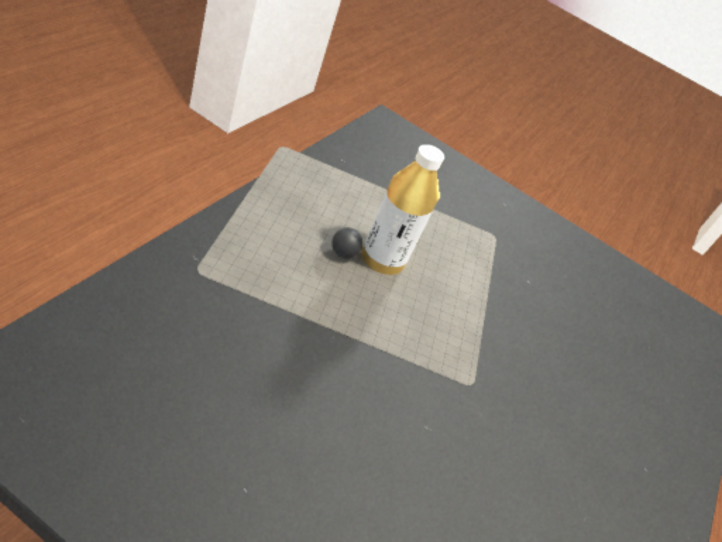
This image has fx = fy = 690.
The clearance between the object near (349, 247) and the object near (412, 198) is 0.6 cm.
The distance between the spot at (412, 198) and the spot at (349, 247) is 10.6 cm.
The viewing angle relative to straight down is 49 deg.
